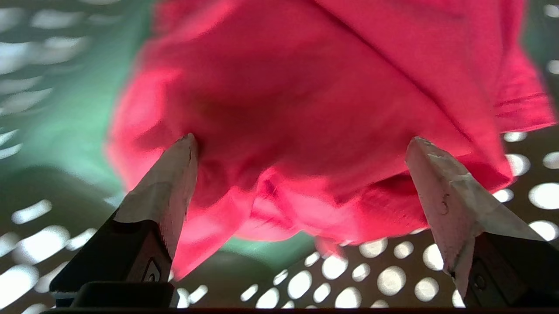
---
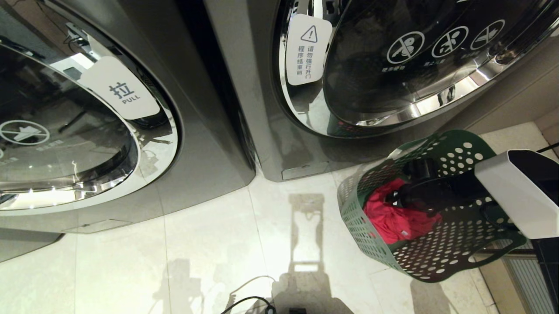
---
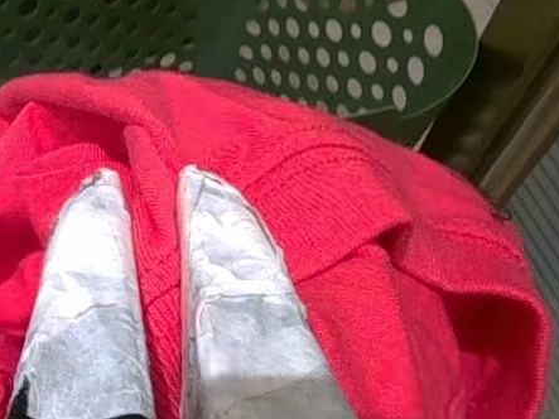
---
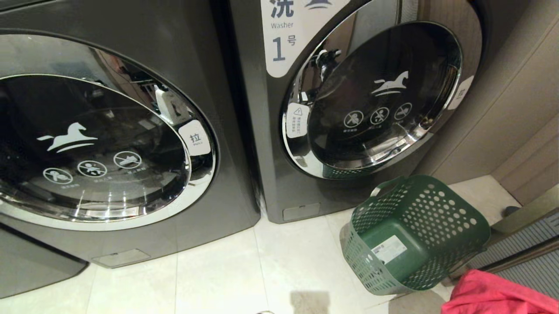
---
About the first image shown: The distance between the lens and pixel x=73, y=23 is 16.1 centimetres.
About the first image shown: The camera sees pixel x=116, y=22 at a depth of 16.4 centimetres.
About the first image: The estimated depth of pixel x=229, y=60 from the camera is 13.7 centimetres.
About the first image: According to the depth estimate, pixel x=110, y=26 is 16.6 centimetres from the camera.
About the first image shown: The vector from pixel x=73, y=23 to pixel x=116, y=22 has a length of 2.3 centimetres.
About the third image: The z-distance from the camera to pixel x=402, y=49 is 62.0 centimetres.
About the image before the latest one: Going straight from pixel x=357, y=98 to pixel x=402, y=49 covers 6.6 centimetres.
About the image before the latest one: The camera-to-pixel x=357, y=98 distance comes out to 67.5 centimetres.
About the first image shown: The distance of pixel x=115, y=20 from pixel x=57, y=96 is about 6.6 centimetres.
